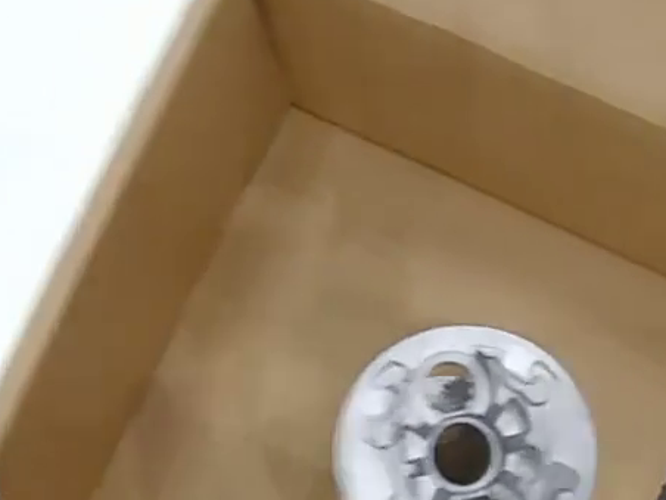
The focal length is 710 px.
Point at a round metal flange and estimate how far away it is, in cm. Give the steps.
Pixel: (466, 437)
Opposite edges: (335, 455), (594, 455)
Size in pixels = 594 − 335 = 259 px
True size ≈ 6.1 cm
Distance = focal length × true size / size in pixels = 710 × 6.1 / 259 = 16.7 cm
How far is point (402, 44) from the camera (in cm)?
16.9
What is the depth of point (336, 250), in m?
0.230
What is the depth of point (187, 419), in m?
0.230
